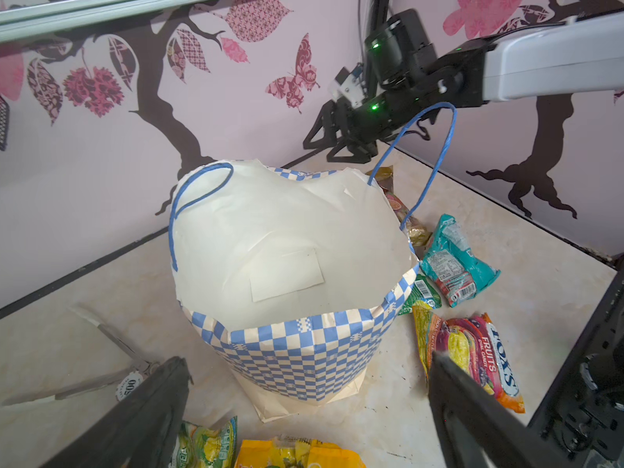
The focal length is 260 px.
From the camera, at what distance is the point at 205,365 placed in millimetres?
453

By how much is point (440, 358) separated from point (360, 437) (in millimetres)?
380

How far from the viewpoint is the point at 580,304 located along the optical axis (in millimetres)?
507

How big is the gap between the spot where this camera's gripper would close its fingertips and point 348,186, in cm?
28.5

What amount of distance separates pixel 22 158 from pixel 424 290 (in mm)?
760

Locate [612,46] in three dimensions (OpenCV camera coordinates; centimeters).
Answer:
(24.5, -14.3, 21.6)

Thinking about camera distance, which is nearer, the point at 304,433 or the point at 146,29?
the point at 304,433

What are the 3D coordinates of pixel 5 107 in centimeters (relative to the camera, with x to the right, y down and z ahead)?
(-43.2, -16.6, 34.7)

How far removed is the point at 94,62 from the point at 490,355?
0.794 m

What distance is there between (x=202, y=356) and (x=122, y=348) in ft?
0.487

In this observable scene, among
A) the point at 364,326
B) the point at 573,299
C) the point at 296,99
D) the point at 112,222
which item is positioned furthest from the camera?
the point at 296,99

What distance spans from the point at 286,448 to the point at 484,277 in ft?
1.504

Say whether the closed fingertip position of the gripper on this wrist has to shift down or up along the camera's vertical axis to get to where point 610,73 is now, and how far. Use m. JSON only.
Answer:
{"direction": "up", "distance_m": 0.174}

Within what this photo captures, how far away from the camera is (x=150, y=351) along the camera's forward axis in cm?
46.7

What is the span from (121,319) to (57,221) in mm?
237

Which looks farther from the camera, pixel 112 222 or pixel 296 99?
pixel 296 99

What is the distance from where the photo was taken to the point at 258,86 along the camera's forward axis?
2.128 feet

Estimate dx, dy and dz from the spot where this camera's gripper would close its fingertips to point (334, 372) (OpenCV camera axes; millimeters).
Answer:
(25, 86, 180)

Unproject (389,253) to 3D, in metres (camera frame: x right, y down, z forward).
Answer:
(0.097, 0.022, 0.337)

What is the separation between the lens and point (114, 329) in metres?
0.492

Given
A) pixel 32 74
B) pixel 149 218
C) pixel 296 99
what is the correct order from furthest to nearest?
pixel 296 99 → pixel 149 218 → pixel 32 74

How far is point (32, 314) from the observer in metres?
0.515

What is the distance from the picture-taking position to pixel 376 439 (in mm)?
389

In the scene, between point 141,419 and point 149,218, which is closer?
point 141,419

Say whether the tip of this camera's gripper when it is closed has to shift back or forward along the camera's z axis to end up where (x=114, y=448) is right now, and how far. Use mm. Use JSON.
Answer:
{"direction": "back", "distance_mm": 35}

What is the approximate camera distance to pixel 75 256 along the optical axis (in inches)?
22.83

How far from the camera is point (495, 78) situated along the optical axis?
0.275 m
